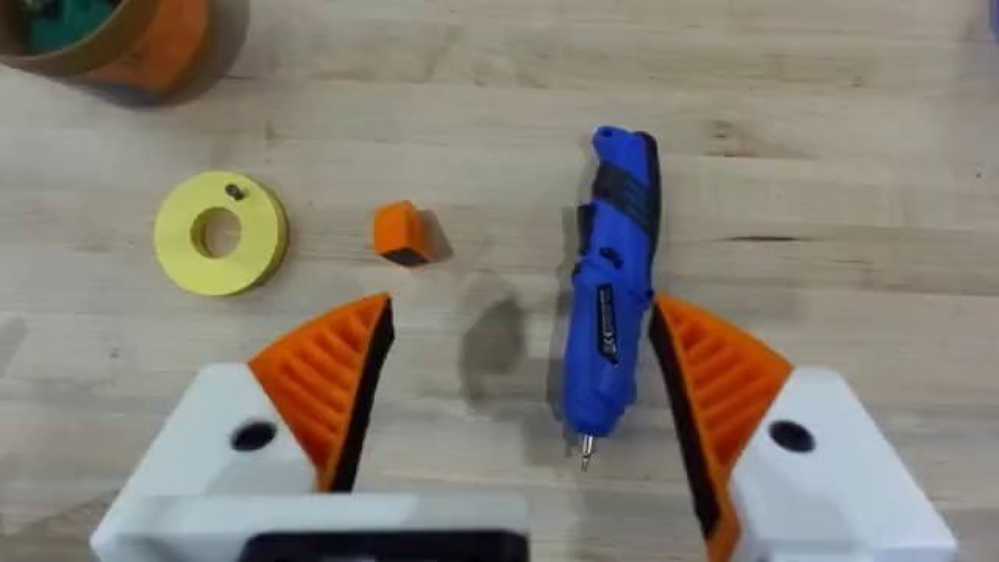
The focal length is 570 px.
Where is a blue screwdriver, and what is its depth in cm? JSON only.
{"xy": [618, 216], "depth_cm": 38.1}
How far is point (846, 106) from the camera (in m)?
0.427
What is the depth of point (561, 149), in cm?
42.6
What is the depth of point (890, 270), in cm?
41.6
